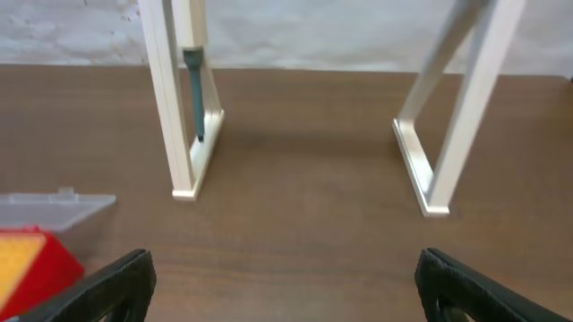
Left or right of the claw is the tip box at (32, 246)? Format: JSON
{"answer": "left"}
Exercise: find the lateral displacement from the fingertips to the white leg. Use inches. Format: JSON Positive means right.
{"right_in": -4.2}
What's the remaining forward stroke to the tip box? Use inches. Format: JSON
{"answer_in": 3.7}
